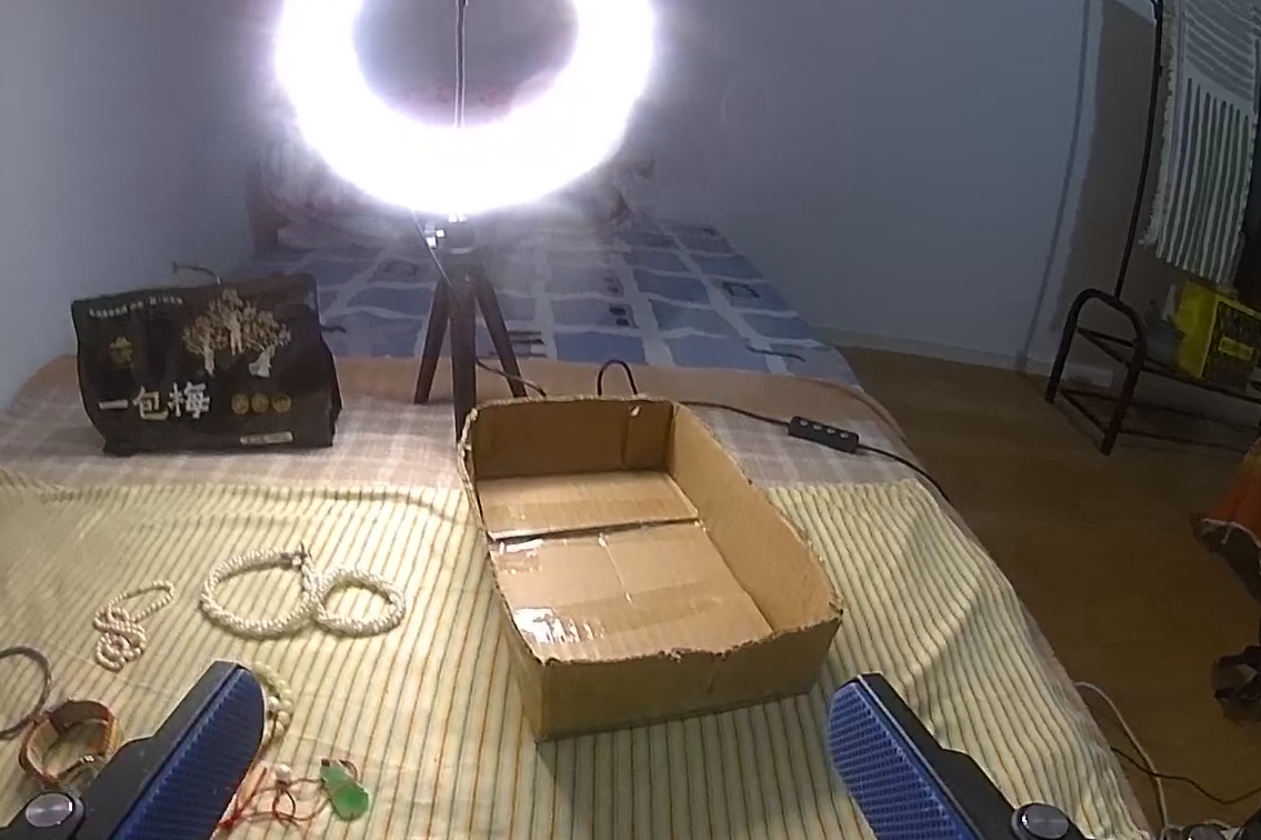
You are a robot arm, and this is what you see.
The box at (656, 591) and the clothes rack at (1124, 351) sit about 1.90 m from each other.
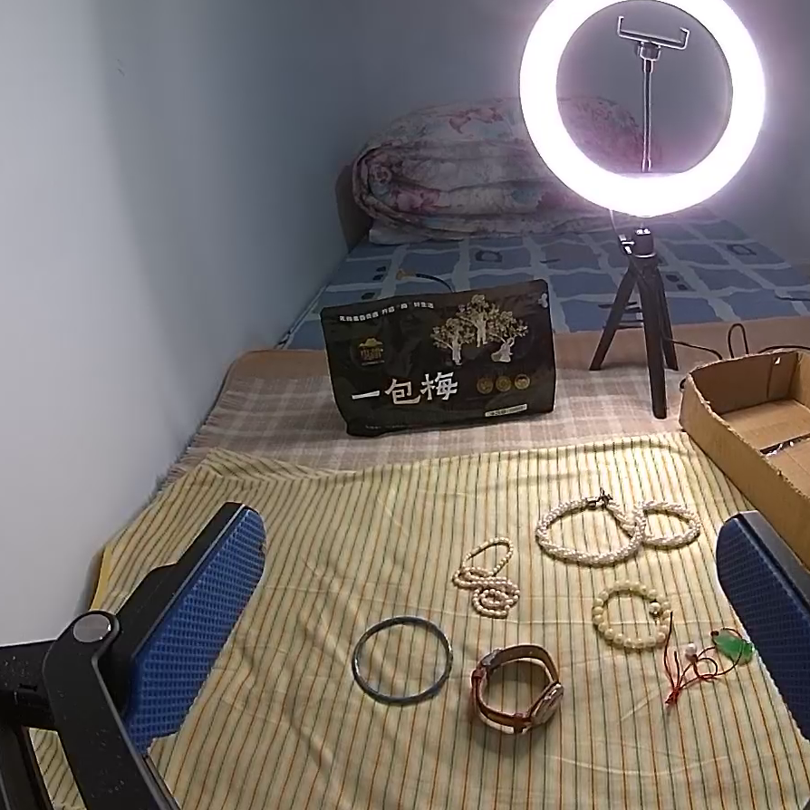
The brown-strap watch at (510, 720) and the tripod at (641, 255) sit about 0.47 m from each other.
